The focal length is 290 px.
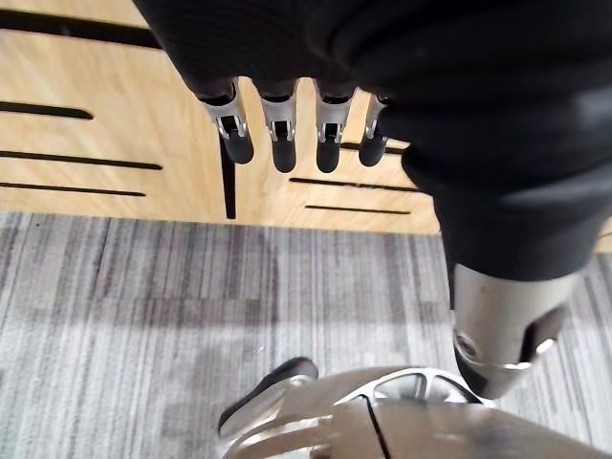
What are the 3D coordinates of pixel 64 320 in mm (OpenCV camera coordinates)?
(-500, 166, 580)

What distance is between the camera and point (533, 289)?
7.7cm

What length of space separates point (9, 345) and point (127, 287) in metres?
0.226

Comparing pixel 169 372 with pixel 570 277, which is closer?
pixel 570 277

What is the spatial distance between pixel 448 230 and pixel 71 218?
0.791 meters

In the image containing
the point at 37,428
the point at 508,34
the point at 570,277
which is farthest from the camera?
the point at 37,428

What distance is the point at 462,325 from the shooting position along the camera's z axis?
0.303 feet

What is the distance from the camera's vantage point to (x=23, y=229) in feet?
1.981

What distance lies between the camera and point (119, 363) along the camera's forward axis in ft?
1.893

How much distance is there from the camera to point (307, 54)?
0.073 metres

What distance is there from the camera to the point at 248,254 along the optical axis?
682 millimetres

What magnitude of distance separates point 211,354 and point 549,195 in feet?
2.174

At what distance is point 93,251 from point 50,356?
215mm

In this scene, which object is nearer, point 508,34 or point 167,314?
point 508,34

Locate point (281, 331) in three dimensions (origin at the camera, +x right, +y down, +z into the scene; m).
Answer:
(-0.073, 0.210, 0.652)

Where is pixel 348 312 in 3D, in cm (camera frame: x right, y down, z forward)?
(8.5, 18.0, 70.3)

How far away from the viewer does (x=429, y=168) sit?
0.204ft

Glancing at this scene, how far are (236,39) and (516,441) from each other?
0.604 ft

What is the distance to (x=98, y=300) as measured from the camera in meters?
0.600

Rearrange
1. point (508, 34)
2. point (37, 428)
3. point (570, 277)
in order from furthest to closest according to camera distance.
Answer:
point (37, 428)
point (570, 277)
point (508, 34)

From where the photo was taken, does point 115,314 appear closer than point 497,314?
No

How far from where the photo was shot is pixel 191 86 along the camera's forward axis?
9.2cm

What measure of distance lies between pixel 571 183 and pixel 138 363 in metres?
0.713
